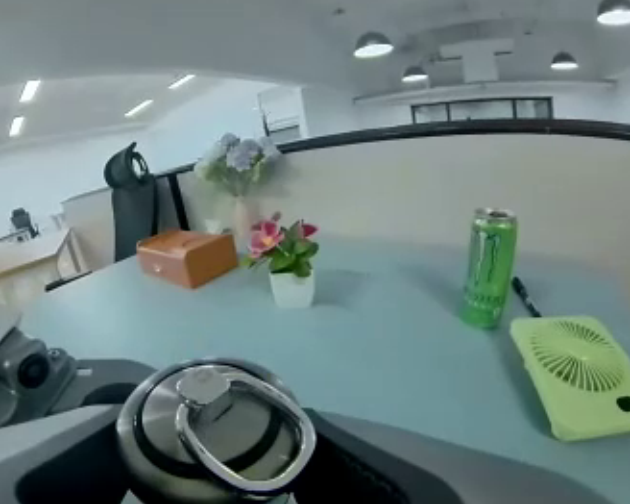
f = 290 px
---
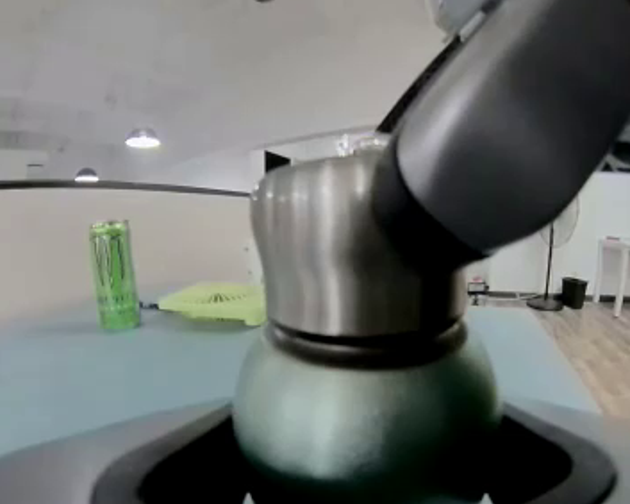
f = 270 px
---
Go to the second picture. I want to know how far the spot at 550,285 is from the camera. 2.26 m
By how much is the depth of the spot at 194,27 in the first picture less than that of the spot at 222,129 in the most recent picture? 1.77 m
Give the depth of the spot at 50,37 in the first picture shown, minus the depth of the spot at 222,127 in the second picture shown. -2.96 m
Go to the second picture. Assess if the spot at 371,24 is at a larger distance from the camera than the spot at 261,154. no
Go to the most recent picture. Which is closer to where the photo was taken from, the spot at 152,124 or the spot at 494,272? the spot at 494,272
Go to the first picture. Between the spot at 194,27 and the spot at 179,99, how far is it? 3.92 m
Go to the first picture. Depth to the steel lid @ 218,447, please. 0.07 m
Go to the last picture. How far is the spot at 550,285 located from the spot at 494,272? 0.65 m
